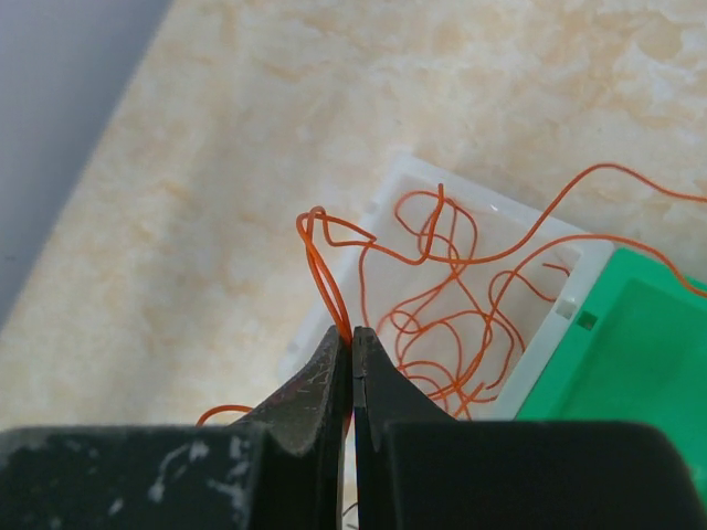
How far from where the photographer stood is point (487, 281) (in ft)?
0.98

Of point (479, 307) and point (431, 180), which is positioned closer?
point (431, 180)

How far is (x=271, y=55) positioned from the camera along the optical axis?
431 mm

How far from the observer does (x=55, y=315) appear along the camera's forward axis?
1.641 feet

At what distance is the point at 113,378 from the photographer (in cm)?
44.3

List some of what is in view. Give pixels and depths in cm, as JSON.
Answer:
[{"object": "white bin", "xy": [551, 315], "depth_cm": 20.9}, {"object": "green bin", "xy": [694, 409], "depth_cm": 23.7}]

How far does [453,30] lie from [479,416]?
0.27 meters

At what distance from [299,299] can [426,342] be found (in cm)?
10.8

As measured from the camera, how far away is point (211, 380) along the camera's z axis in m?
0.39

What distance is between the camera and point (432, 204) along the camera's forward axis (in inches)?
10.17

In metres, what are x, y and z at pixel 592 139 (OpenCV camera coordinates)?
(0.148, -0.077, 0.290)

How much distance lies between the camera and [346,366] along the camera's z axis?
0.11 m

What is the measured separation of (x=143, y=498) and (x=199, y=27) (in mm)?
540

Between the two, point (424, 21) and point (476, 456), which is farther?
point (424, 21)

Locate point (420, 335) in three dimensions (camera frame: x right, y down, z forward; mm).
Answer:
(44, 46, 311)

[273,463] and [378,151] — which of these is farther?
[378,151]

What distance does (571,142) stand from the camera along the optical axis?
29.5 cm

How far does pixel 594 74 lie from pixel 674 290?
17.3cm
